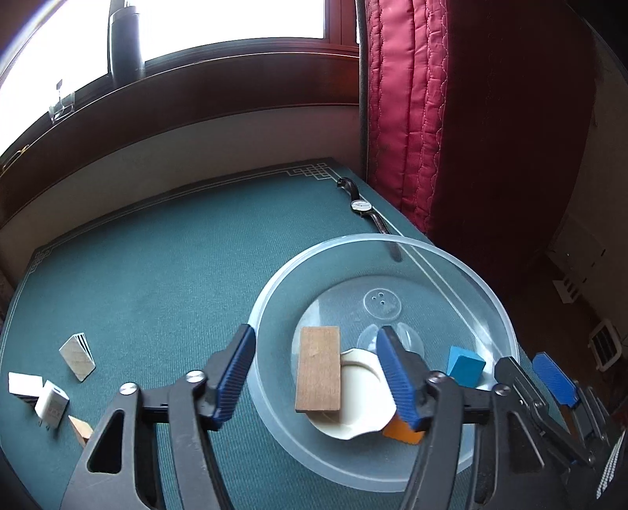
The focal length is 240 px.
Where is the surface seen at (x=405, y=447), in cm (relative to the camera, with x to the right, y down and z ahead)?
(6.6, 13.2, 12.9)

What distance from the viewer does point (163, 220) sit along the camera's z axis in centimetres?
32.6

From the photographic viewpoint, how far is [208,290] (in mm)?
235

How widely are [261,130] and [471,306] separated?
1.430 feet

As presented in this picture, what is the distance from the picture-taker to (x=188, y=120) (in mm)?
323

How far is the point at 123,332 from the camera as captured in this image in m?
0.19

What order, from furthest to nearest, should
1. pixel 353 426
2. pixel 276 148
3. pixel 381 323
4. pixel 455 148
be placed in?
1. pixel 276 148
2. pixel 455 148
3. pixel 381 323
4. pixel 353 426

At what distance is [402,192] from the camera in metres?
0.35

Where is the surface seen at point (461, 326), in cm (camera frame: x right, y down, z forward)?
(14.5, 6.0, 20.1)

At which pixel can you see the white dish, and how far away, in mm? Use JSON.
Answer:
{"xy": [364, 408], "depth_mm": 138}

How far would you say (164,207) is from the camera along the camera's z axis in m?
0.35

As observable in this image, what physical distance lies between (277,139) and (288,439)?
1.527 ft

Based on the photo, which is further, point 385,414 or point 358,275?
point 358,275

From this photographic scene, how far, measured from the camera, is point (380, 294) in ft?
0.76

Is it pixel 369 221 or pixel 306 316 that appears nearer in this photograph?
pixel 306 316

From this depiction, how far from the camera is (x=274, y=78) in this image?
0.33 meters

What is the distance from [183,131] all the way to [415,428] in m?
0.48

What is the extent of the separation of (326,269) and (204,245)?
16.2 centimetres

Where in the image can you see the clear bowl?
(431, 288)
